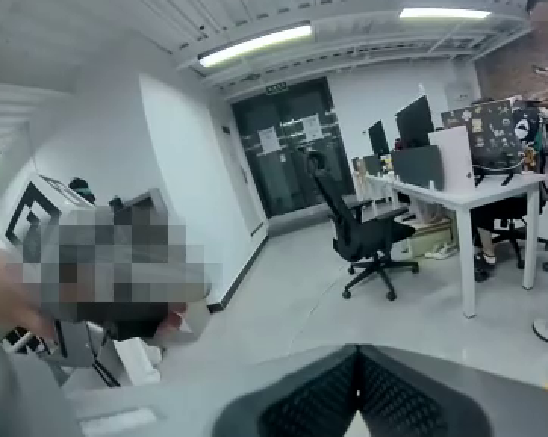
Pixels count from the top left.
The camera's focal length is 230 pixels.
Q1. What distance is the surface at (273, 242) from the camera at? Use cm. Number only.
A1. 405.8

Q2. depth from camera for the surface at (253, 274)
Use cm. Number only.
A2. 297.5

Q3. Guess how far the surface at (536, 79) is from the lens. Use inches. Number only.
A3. 63.3

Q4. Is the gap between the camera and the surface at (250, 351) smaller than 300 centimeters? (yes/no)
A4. Yes.

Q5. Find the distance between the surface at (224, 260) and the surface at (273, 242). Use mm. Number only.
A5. 1400

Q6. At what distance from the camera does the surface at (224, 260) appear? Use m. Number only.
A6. 2.779

